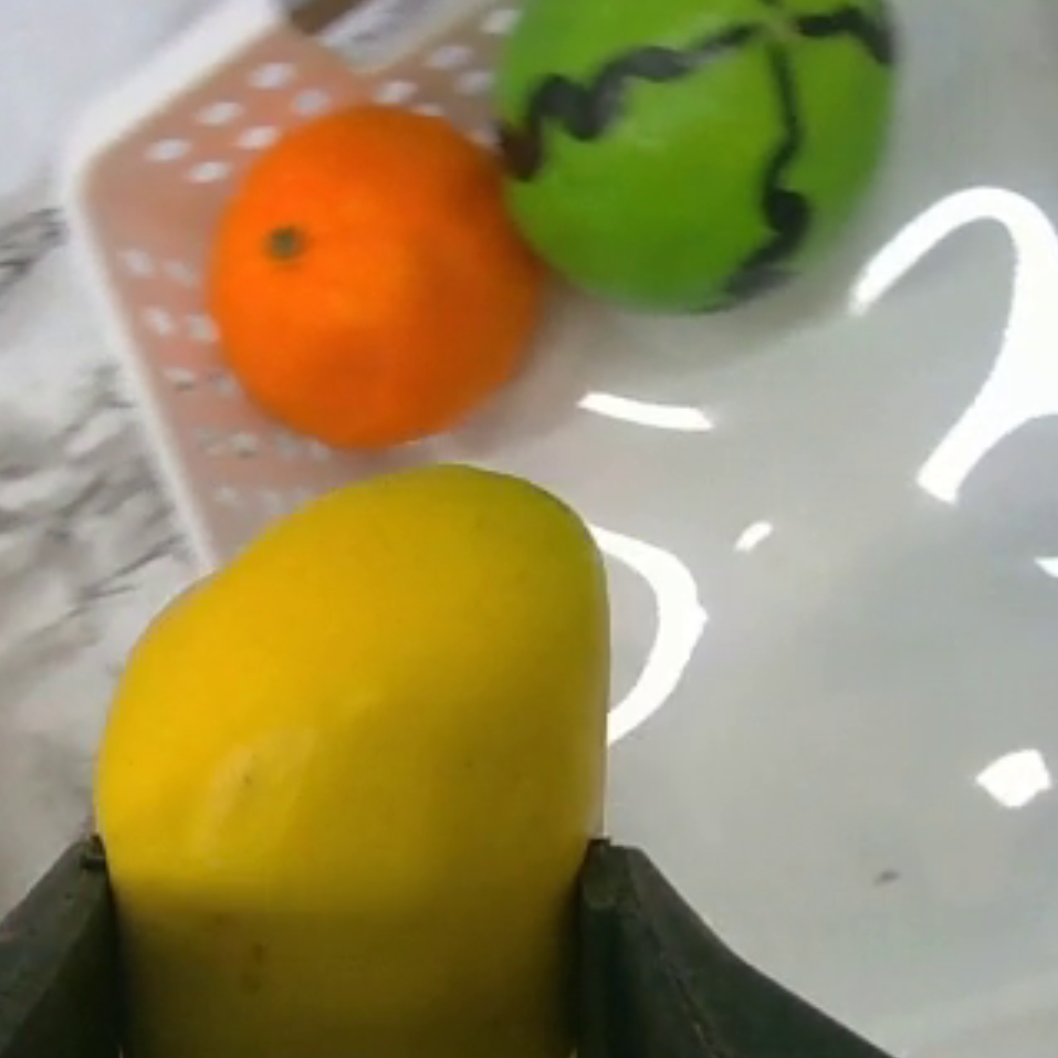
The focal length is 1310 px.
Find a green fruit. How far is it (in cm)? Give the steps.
Location: (694, 71)
Endpoints: (499, 107), (890, 107)
Span in pixels = 890 - 499 = 391 px
True span ~ 7.3 cm
Distance = focal length * true span / span in pixels = 1310 * 7.3 / 391 = 24.5 cm
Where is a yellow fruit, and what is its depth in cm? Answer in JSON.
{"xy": [346, 791], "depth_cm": 11.7}
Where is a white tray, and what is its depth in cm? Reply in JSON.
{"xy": [1056, 698], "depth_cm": 29.2}
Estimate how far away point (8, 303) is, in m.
0.395
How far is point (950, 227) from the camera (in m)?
0.288
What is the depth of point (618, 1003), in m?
0.106
